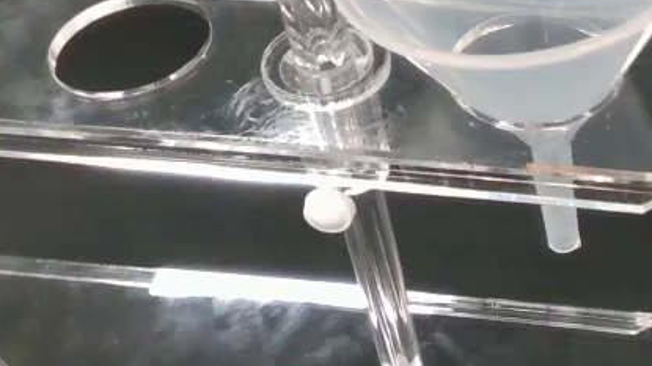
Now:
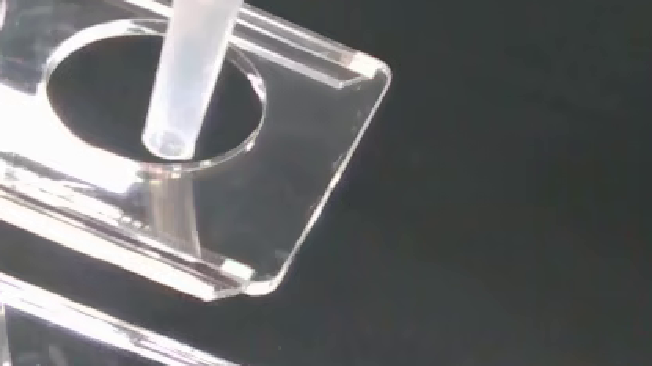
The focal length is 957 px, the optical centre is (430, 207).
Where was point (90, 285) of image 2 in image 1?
[442, 277]
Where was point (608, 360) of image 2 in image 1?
out of view
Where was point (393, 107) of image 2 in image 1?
hidden
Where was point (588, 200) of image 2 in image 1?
out of view
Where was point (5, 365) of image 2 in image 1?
[415, 354]
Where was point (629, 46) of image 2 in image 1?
out of view
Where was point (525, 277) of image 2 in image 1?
out of view
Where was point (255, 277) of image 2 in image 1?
out of view
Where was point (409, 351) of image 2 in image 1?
out of view
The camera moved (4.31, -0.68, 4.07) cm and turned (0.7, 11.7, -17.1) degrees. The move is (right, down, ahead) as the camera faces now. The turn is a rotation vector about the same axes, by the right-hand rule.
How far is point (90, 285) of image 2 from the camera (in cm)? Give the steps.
Same point in image 1: (442, 277)
Lens distortion: small
Without the rotation = (442, 277) rotated by (-0.7, -11.7, 17.1) degrees = (224, 261)
Disparity in x = 224 - 90 = 134 px
Pixels from centre = 224 - 430 = -206 px
Depth = (focal length * move right - pixels from centre * move ahead) / disparity = (957 * 4.31 - (-206) * 4.07) / 134 = (4124.67 - (-838.42)) / 134 = 4963.09 / 134 = 37.0 cm
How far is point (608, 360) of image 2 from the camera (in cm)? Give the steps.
Same point in image 1: out of view, so can't triangulate
Estimated depth ≈ 40.9 cm
